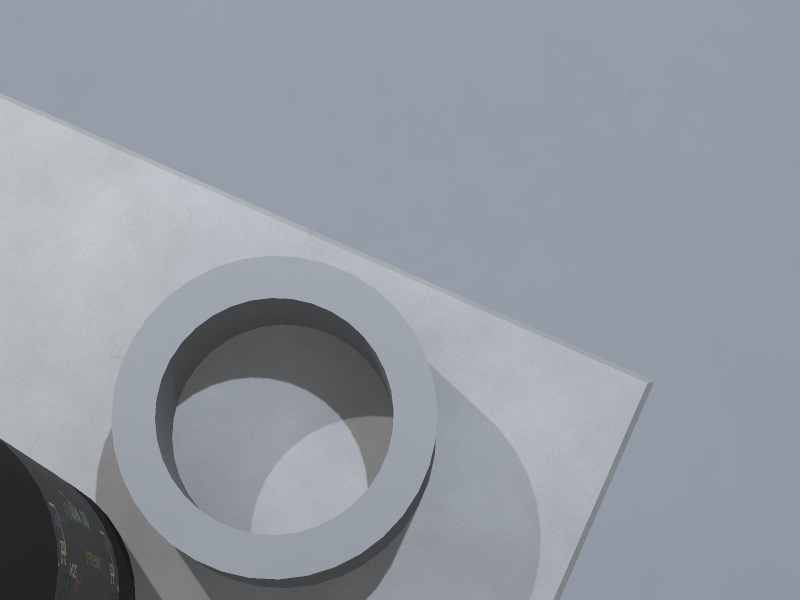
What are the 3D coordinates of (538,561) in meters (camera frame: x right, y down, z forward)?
(0.047, 0.088, 0.712)

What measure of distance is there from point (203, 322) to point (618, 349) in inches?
27.99

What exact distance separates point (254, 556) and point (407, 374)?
0.075 metres

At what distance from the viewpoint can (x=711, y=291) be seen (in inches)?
53.85

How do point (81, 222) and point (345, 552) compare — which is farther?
point (81, 222)

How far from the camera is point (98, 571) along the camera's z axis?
63.0 centimetres

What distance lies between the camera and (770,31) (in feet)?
4.595

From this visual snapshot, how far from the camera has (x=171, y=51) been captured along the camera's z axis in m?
1.401

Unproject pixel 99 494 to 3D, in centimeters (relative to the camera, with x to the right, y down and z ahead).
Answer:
(-10.2, 6.6, 71.8)

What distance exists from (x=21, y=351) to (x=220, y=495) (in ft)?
0.279

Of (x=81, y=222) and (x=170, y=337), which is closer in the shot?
(x=170, y=337)

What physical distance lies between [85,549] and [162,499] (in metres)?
0.062

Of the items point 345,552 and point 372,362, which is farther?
point 372,362

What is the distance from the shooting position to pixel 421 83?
54.95 inches

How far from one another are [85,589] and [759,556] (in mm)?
800

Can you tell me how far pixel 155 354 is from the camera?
67.8 cm

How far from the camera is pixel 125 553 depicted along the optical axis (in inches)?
27.78

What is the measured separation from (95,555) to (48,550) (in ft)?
0.274

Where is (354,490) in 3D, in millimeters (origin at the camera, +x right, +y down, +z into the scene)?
(-15, 64, 717)

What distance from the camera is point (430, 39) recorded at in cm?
140.2

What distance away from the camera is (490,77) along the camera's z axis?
139.6 centimetres
